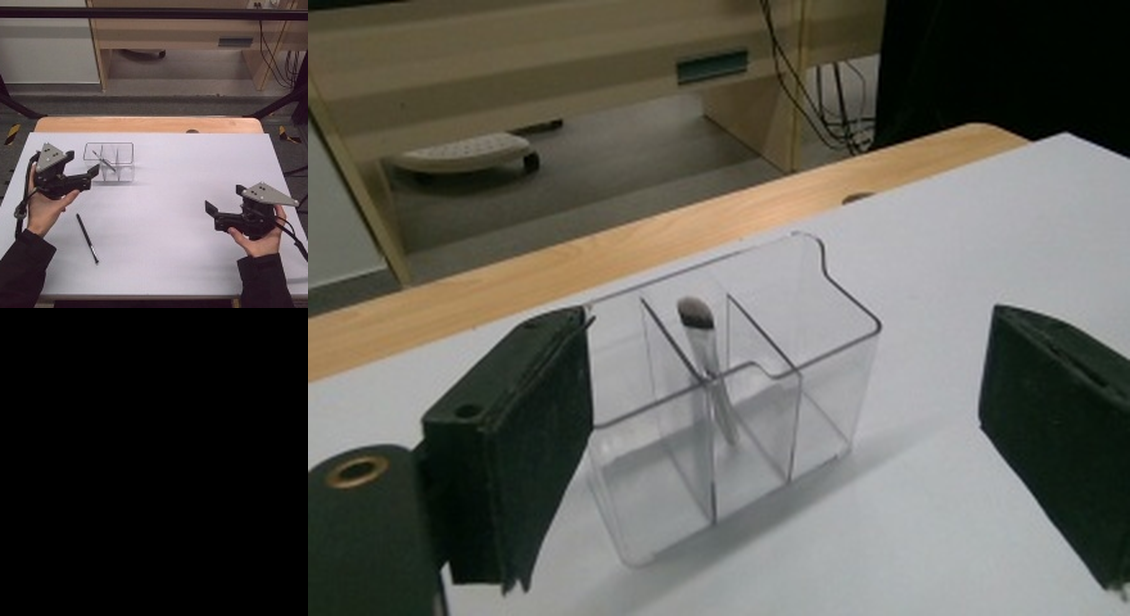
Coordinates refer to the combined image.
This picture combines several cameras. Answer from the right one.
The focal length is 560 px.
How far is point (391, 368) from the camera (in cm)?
33.2
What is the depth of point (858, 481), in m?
0.274
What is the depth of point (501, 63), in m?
1.215
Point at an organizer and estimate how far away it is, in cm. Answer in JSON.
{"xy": [750, 396], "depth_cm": 20.9}
